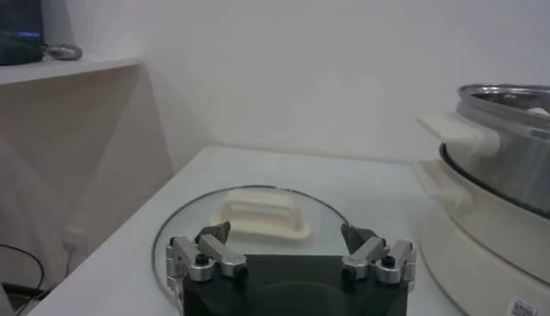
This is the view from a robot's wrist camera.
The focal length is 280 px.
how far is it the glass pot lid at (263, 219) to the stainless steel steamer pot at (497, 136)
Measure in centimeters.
26 cm
